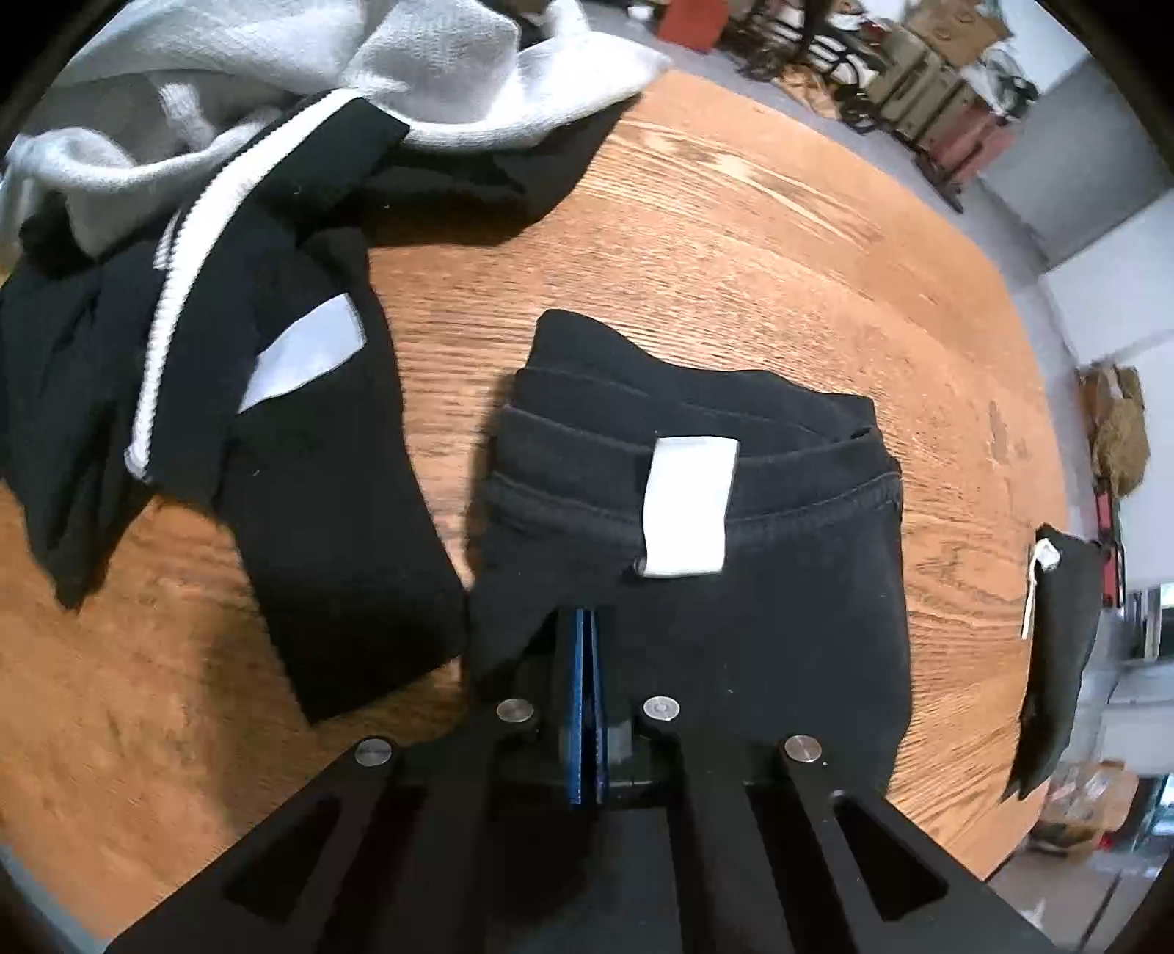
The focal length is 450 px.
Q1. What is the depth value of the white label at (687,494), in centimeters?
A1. 14.7

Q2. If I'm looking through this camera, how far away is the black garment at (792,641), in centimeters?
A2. 15.1

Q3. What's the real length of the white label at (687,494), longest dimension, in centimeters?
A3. 4.7

